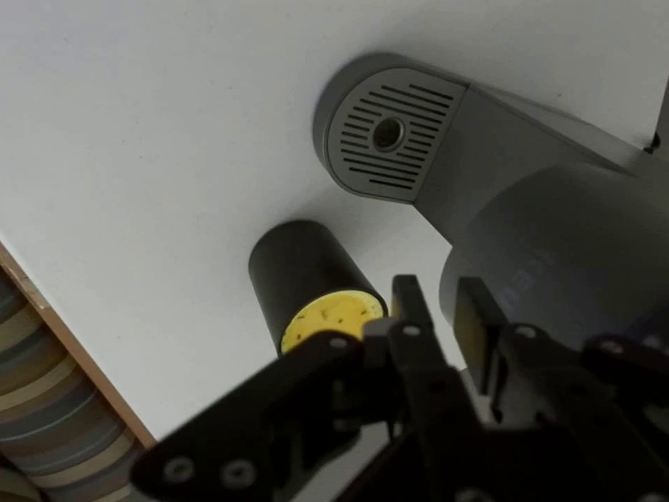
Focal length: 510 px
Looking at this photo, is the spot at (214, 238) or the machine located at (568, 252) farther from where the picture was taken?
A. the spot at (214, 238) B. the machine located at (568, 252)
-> A. the spot at (214, 238)
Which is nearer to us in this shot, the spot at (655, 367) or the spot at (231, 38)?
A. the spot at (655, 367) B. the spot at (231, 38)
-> A. the spot at (655, 367)
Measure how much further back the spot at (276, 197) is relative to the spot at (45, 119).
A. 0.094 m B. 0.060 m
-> A. 0.094 m
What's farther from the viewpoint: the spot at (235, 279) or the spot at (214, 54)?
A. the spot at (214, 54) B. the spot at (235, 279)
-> B. the spot at (235, 279)
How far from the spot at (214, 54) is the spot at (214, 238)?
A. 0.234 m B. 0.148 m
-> B. 0.148 m
